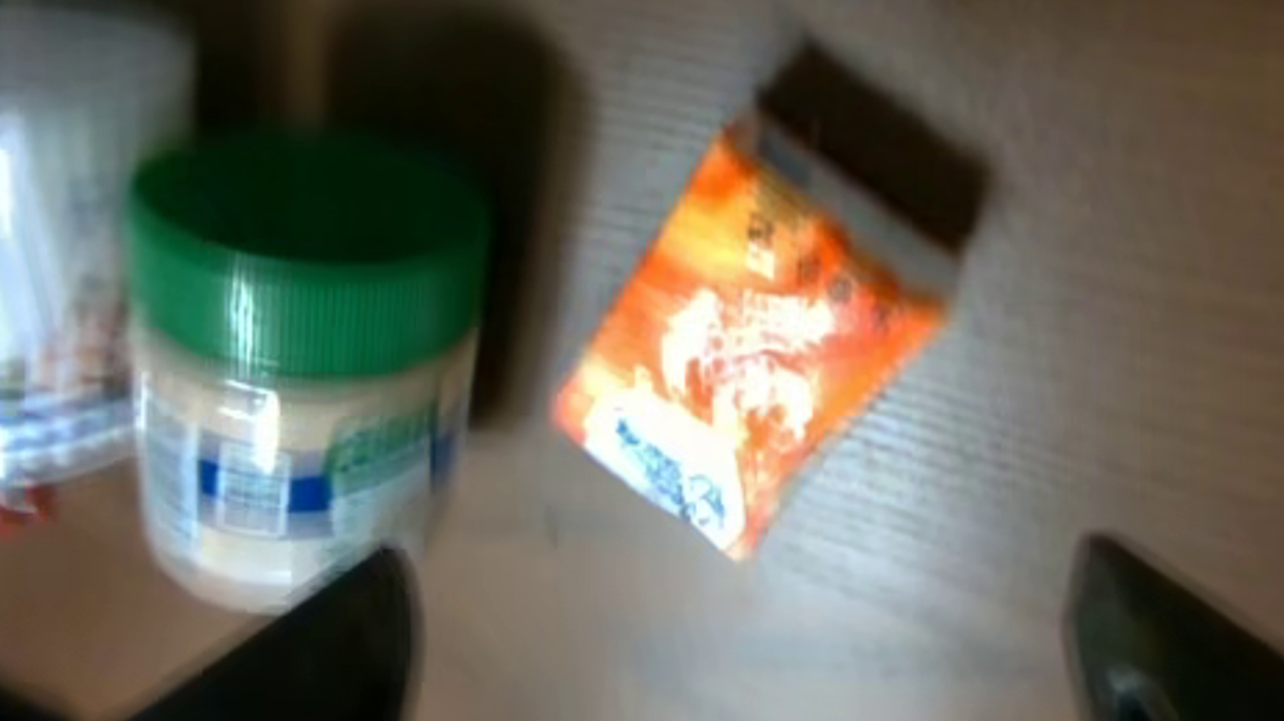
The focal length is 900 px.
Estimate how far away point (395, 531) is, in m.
0.188
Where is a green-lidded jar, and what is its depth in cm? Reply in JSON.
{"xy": [306, 237], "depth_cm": 15.9}
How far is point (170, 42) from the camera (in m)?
0.197
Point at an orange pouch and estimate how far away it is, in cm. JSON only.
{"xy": [780, 303], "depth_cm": 15.4}
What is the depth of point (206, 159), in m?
0.173
